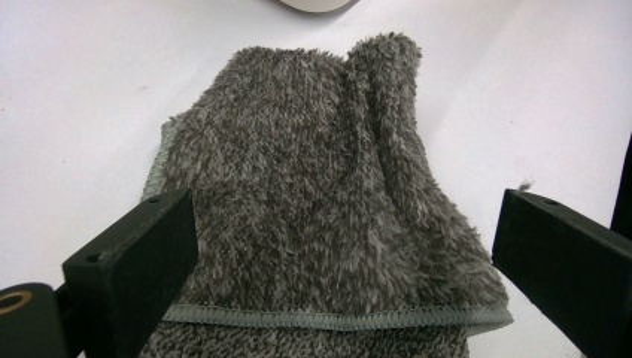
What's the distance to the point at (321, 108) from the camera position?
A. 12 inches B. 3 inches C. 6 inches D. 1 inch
C
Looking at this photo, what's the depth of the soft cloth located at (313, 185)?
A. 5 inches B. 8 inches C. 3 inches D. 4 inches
A
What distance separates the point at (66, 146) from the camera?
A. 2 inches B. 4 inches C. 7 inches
C
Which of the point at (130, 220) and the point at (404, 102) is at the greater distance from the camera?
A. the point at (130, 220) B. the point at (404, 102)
B
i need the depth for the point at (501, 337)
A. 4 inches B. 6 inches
B
